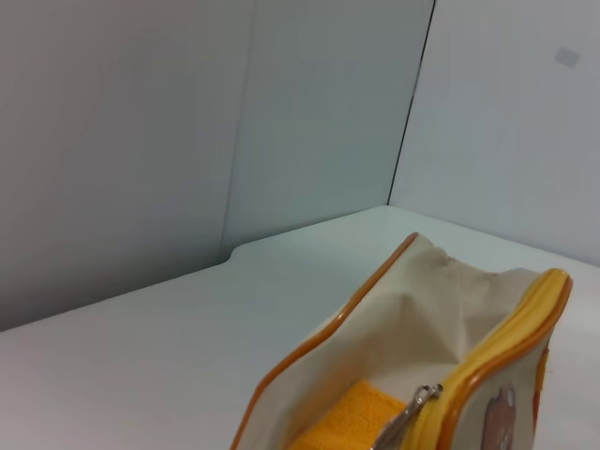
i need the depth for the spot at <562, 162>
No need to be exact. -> 79 cm
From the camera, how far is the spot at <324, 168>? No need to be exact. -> 73 cm
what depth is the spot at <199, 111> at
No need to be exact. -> 51 cm
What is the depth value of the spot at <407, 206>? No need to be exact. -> 91 cm
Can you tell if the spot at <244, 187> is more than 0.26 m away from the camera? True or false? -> true
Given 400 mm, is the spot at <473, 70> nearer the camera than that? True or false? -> false
